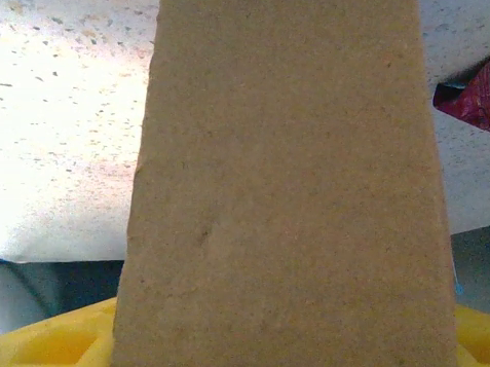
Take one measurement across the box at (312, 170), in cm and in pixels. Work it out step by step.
Actual size ≈ 5.0 cm
Endpoints: (137, 172), (440, 169)
Size in pixels = √((440 - 137)² + (172 - 169)²) = 303 px
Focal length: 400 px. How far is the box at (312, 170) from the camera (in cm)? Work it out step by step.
Distance from the camera = focal length · actual size / size in pixels = 400 · 5.0 / 303 = 6.6 cm
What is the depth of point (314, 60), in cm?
7.1
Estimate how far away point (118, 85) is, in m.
0.152
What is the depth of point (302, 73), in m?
0.071
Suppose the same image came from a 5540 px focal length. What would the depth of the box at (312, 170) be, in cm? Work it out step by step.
Distance from the camera = focal length · actual size / size in pixels = 5540 · 5.0 / 303 = 91.4 cm
